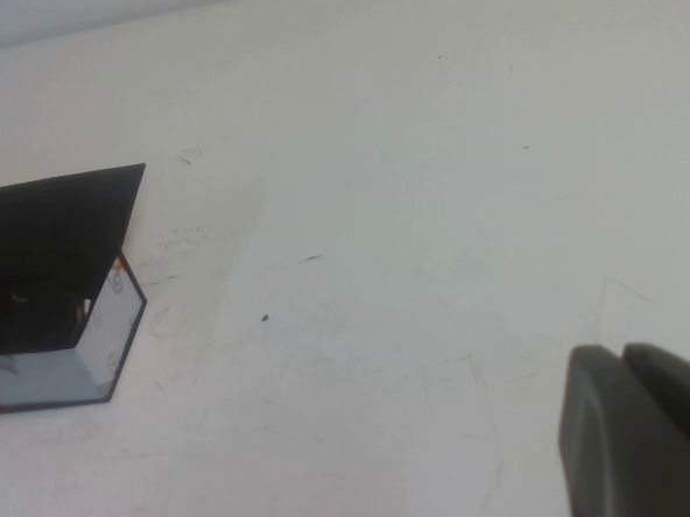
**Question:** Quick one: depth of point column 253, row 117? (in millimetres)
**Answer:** 517 millimetres

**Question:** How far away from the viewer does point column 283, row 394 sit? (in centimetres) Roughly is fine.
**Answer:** 31 centimetres

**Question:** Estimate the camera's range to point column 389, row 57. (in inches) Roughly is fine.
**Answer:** 22 inches

